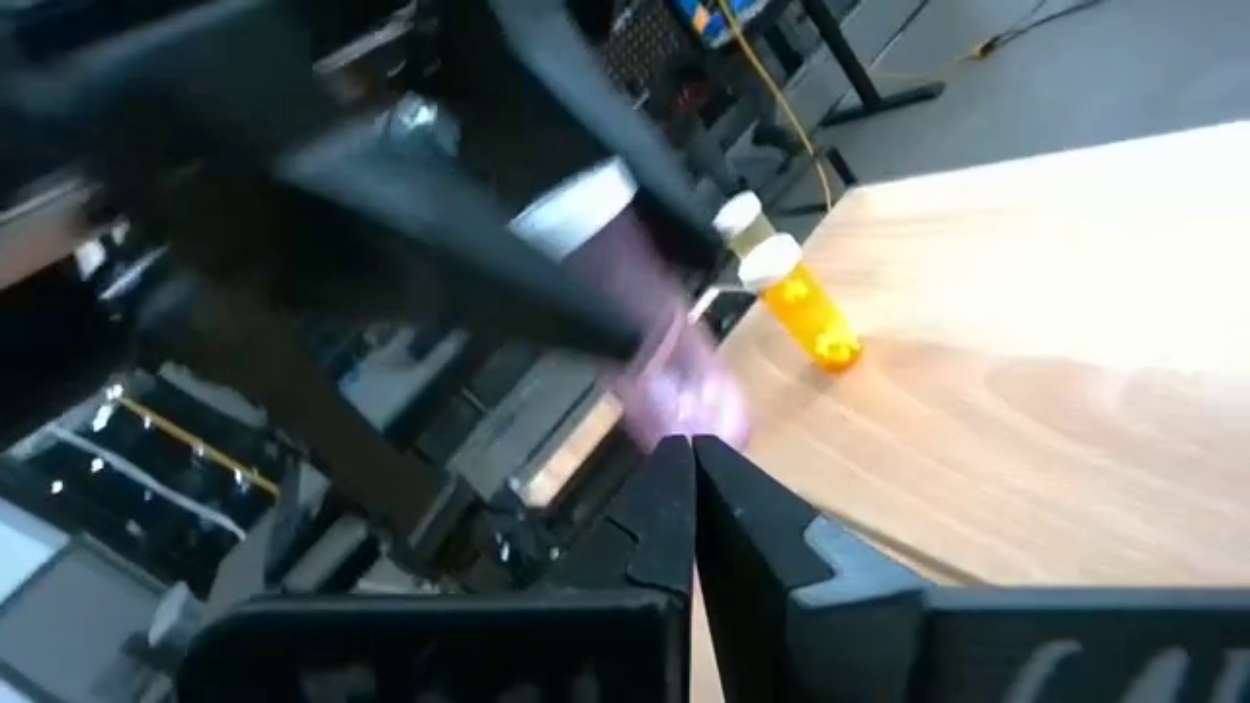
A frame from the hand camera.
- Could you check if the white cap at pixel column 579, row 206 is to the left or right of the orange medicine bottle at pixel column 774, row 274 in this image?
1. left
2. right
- 1
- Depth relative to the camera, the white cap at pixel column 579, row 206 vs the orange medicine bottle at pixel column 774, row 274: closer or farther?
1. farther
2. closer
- 2
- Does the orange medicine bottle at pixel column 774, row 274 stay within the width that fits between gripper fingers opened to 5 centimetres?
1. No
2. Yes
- 2
